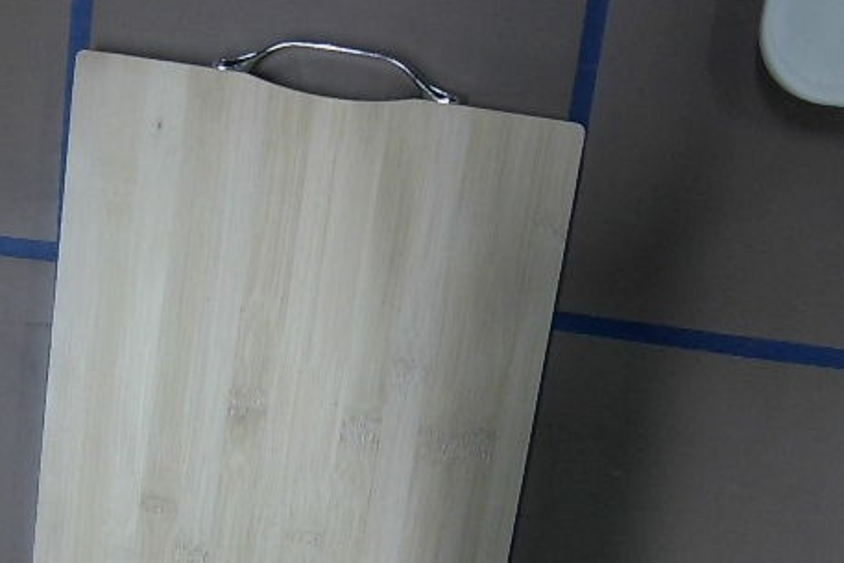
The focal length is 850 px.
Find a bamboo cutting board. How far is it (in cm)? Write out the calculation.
Location: (305, 299)
Endpoints: (51, 370), (527, 442)
Size in the image = sqrt((527 - 51)**2 + (442 - 370)**2) = 481 px
True size ~ 23.9 cm
Depth = focal length * true size / size in the image = 850 * 23.9 / 481 = 42.2 cm
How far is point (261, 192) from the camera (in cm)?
40.3
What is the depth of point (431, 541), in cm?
43.1
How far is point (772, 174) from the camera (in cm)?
40.2
